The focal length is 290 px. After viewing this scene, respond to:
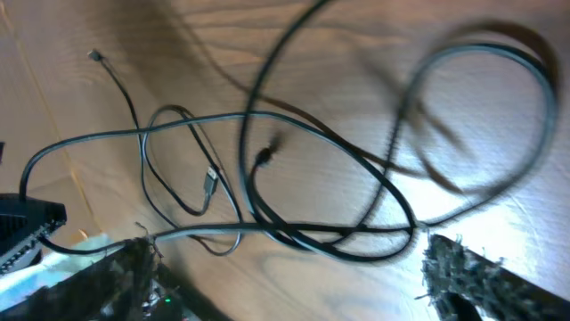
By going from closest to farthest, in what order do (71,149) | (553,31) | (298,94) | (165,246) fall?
(553,31) → (298,94) → (165,246) → (71,149)

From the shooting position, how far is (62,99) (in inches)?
25.44

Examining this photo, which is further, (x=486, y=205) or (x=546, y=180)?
(x=486, y=205)

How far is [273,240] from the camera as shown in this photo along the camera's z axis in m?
0.30

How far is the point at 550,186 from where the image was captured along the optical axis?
132mm

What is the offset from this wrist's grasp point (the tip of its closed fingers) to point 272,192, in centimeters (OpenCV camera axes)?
(-0.8, -0.4, 17.3)

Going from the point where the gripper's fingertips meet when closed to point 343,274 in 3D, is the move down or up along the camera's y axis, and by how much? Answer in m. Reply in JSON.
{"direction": "down", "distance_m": 0.063}

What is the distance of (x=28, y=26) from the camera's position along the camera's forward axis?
61.1 centimetres

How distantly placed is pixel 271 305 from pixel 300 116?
0.825ft

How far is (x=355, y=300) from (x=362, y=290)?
0.02m

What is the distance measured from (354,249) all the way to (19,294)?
1045 millimetres

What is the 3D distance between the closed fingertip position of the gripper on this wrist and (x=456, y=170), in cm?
11.6

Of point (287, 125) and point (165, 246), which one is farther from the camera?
point (165, 246)

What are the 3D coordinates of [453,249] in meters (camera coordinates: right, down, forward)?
(0.046, 0.024, 0.076)

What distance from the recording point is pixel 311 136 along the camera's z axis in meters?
0.21

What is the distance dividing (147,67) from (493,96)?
338mm

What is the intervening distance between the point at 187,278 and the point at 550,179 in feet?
1.77

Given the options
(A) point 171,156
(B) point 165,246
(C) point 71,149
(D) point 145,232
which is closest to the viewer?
(A) point 171,156

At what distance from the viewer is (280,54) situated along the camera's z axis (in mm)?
206

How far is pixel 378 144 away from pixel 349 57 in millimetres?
56

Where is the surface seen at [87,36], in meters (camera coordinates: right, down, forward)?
(-0.287, -0.181, 0.422)

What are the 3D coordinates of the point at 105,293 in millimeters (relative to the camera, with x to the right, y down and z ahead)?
(-43, 33, 70)

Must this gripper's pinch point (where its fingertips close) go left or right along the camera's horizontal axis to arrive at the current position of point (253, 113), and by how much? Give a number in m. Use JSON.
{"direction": "left", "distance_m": 0.024}

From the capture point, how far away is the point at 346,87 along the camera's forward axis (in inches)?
7.15

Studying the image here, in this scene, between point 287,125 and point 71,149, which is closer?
point 287,125

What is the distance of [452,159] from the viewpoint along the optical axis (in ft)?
0.51

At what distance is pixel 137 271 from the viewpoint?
0.08m
